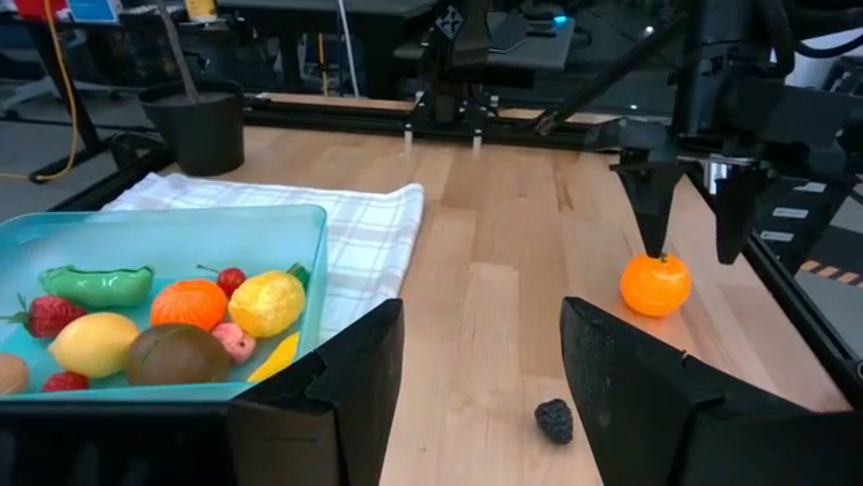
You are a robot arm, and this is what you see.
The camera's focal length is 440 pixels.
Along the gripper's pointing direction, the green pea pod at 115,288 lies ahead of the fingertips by 21.5 centimetres.
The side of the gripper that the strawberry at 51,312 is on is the left.
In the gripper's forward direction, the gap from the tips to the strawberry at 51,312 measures 18.7 centimetres.
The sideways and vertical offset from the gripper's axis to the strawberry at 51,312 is 29.6 centimetres to the left and 9.9 centimetres down.
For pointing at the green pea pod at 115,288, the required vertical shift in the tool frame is down.
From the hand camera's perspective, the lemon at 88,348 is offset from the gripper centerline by 10.3 centimetres down.
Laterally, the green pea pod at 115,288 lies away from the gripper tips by 26.6 centimetres to the left.
